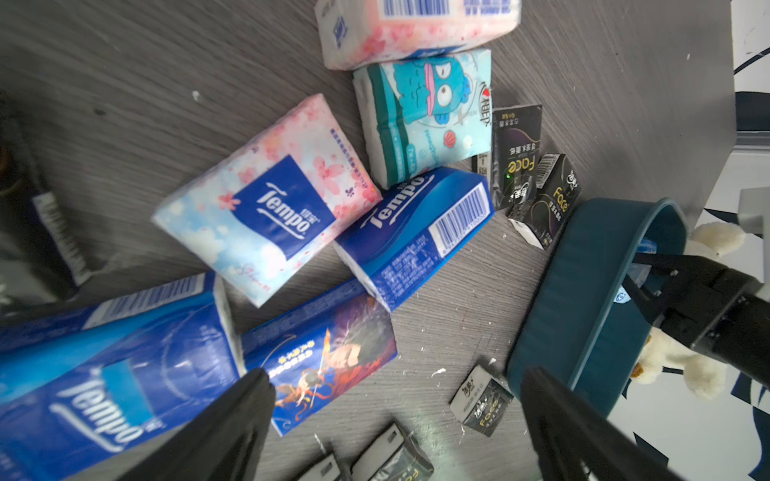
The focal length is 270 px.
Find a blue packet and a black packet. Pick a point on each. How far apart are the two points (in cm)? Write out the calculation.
Blue packet: pixel (110, 371), depth ~ 9.4 cm
Black packet: pixel (538, 223), depth ~ 21.5 cm
Gap in the image plane ~ 22.2 cm
Depth gap = 21.5 - 9.4 = 12.1 cm
Total distance = sqrt(gap in the image plane**2 + depth gap**2) = sqrt(22.2**2 + 12.1**2) = 25.3 cm
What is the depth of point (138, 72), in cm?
9.8
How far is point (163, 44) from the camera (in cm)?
9.9
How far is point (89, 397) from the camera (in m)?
0.092
